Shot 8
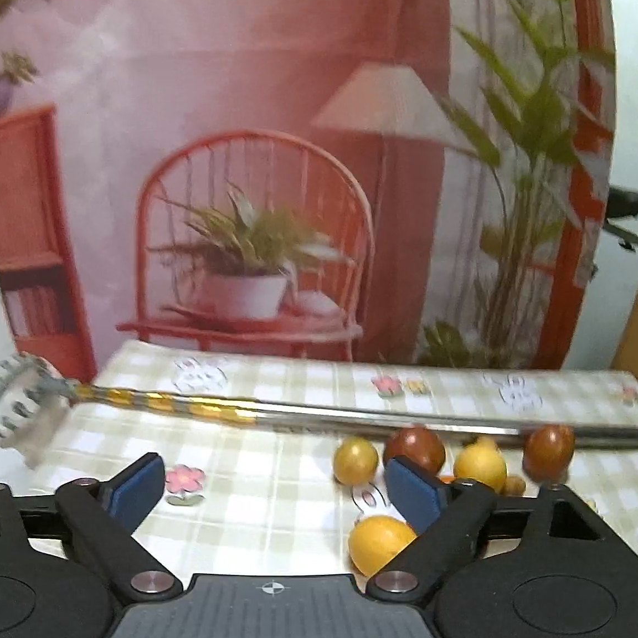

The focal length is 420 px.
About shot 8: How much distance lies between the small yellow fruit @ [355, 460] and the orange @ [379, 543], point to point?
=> I get 3.9 inches.
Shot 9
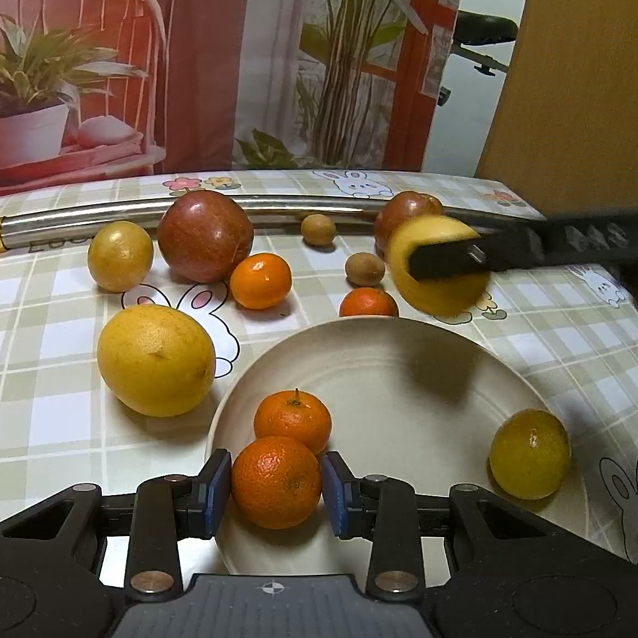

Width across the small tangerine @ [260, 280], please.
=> 1.5 inches wide.
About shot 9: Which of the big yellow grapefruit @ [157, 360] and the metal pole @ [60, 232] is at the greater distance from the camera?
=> The metal pole is further.
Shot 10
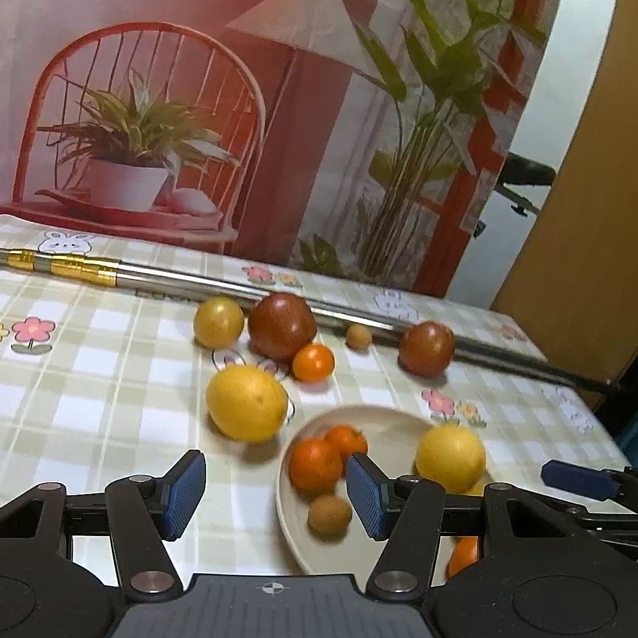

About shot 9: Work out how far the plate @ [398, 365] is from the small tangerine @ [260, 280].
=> I get 3.7 inches.
